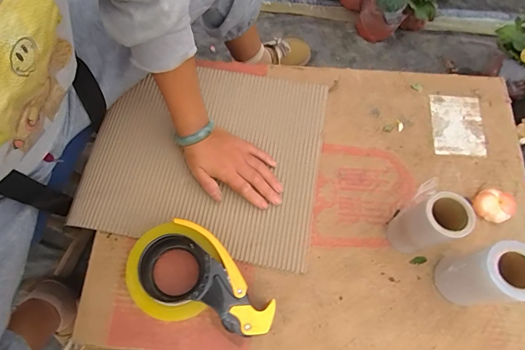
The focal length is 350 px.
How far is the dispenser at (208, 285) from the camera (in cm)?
42.1
